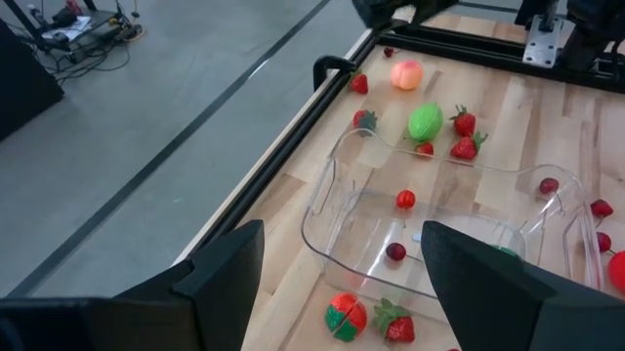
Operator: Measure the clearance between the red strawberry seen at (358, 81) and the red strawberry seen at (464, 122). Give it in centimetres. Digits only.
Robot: 15
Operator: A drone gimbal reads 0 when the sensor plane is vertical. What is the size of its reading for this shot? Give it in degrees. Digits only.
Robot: 52
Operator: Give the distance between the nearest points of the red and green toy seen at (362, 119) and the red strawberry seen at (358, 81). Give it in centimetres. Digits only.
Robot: 8
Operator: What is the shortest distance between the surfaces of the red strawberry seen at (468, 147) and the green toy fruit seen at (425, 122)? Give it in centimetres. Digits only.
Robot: 3
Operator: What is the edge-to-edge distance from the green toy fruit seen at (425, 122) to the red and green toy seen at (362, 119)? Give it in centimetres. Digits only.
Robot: 5
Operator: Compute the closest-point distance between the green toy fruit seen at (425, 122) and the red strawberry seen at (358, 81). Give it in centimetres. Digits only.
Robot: 11
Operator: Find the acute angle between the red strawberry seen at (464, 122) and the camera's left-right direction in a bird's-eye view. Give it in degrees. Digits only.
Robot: 86
